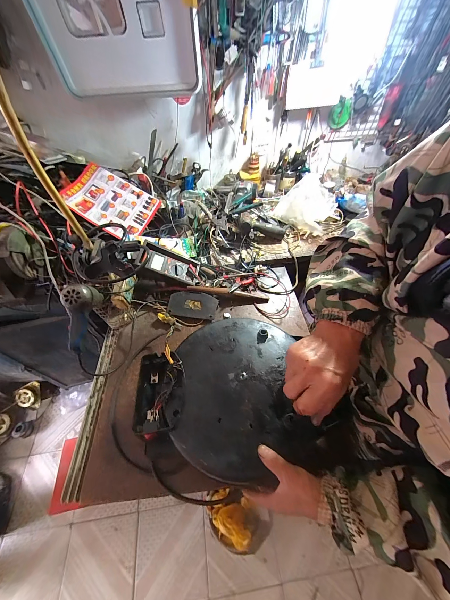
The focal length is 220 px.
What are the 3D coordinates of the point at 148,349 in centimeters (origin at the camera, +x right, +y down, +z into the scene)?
(-22.2, 14.4, 63.0)

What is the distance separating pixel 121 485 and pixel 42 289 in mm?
660

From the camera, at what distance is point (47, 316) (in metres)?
0.75

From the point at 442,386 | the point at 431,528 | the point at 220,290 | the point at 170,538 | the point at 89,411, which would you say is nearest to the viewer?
the point at 442,386

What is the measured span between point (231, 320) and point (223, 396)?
196 mm

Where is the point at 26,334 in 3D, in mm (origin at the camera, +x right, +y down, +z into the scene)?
(-724, 126, 789)

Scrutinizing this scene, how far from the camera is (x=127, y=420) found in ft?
1.71

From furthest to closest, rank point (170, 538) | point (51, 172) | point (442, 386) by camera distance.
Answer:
point (170, 538) > point (51, 172) > point (442, 386)

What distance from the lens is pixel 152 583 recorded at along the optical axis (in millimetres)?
817

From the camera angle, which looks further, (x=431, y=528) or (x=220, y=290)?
(x=220, y=290)

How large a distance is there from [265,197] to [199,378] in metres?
0.95

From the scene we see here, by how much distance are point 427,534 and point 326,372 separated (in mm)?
237

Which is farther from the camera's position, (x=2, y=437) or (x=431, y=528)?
(x=2, y=437)

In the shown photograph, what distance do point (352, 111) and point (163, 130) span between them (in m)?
0.81

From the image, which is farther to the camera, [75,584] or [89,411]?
[75,584]

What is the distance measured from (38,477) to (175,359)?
120.2cm

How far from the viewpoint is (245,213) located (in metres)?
0.85

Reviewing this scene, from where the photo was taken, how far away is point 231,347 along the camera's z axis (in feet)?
1.69

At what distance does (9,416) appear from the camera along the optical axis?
1.15 meters

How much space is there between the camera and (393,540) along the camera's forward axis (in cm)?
25.8

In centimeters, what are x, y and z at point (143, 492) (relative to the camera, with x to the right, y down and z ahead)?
(-16.3, 38.6, 43.3)

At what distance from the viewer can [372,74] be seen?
83.2cm

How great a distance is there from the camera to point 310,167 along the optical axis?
3.430 ft
